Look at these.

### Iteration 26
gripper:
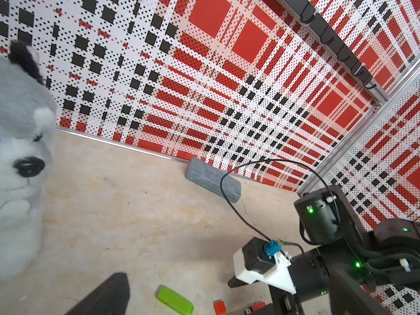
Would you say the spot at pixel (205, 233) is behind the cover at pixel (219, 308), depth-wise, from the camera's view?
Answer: Yes
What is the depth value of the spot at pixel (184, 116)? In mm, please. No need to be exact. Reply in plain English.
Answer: 588 mm.

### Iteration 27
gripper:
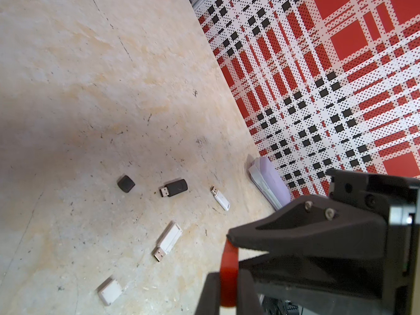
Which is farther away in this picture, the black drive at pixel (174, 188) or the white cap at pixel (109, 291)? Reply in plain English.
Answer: That's the black drive.
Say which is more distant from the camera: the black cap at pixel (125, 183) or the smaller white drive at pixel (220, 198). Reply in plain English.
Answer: The smaller white drive, by depth.
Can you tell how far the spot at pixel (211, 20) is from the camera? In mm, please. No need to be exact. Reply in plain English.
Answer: About 720 mm from the camera.
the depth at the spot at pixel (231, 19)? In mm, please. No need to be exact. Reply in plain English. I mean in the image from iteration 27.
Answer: 685 mm, roughly.
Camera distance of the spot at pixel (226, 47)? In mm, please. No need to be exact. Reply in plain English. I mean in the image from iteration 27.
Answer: Somewhere near 717 mm.
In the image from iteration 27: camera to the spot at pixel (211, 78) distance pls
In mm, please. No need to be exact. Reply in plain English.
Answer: Its depth is about 584 mm.
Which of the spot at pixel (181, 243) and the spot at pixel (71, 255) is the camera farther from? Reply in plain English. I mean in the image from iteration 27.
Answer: The spot at pixel (181, 243), by depth.
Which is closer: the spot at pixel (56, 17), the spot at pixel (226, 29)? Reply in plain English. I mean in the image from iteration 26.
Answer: The spot at pixel (56, 17) is closer.
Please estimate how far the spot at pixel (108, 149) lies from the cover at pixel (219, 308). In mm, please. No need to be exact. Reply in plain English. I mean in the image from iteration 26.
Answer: My estimate is 387 mm.
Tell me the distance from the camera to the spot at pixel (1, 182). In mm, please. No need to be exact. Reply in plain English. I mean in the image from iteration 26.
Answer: Depth: 184 mm.
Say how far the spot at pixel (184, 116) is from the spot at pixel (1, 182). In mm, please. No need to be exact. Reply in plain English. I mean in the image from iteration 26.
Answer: Estimated: 435 mm.
